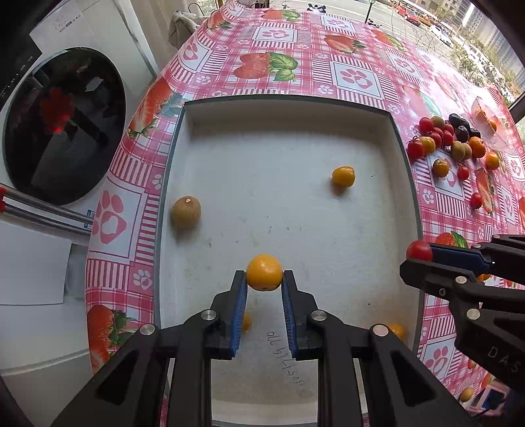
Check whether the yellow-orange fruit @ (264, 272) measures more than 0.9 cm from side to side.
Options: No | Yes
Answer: Yes
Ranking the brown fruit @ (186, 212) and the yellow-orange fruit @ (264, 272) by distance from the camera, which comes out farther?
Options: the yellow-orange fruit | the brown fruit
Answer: the brown fruit
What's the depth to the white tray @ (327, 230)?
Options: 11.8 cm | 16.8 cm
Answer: 16.8 cm
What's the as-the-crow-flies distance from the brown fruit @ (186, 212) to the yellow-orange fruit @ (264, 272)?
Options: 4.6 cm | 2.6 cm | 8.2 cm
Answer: 8.2 cm
